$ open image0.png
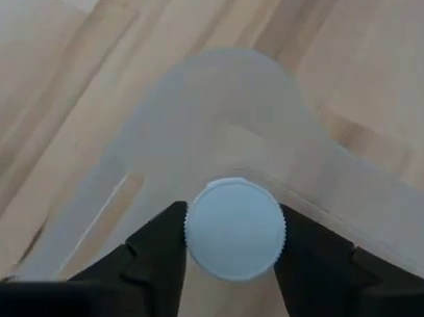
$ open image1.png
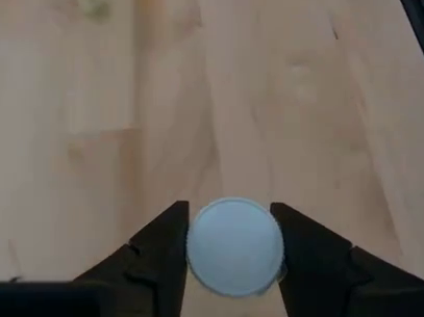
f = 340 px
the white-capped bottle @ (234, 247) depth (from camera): 9.0 cm
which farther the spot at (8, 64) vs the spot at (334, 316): the spot at (8, 64)
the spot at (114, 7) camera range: 24.5 cm
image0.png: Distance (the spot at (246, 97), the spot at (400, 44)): 8.0 cm
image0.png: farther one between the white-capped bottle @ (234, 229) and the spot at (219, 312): the spot at (219, 312)
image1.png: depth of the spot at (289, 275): 8.7 cm
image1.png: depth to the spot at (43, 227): 18.0 cm
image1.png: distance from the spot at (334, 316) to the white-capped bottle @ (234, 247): 3.2 cm
